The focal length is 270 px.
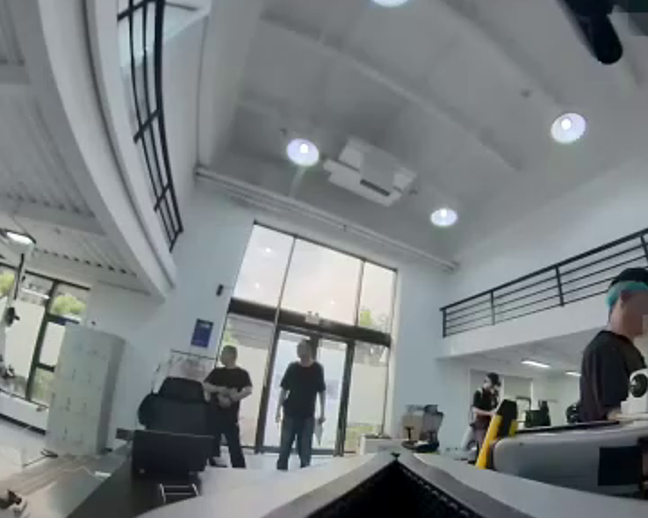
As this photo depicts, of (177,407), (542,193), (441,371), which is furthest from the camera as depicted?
(441,371)

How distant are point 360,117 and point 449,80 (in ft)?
5.504

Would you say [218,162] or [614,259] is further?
[218,162]

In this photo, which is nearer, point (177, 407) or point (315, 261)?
point (177, 407)

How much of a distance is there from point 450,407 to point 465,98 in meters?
6.429

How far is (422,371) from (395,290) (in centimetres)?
202.8

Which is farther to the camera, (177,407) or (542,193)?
(542,193)

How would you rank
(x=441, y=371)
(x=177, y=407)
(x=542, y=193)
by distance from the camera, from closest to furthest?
(x=177, y=407) < (x=542, y=193) < (x=441, y=371)

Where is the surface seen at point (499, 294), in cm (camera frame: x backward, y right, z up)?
(-469.6, 349.2, -58.6)

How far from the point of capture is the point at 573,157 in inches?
152.15

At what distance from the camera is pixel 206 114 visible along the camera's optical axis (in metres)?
4.240

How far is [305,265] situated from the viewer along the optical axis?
587.6 centimetres

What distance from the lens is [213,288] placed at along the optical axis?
190.95 inches

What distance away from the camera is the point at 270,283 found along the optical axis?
5445 mm

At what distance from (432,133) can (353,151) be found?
1573 mm

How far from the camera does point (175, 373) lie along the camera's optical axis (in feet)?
12.925

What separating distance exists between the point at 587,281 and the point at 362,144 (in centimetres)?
439.7

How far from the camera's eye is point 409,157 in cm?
539.3

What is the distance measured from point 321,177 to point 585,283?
17.806 ft

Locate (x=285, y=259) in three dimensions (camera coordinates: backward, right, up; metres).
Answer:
(-5.764, -0.796, -0.009)

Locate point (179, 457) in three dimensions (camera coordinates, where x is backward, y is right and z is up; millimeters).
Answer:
(-863, -614, -725)

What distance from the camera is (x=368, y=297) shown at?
6.035 metres

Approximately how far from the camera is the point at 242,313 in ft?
16.411
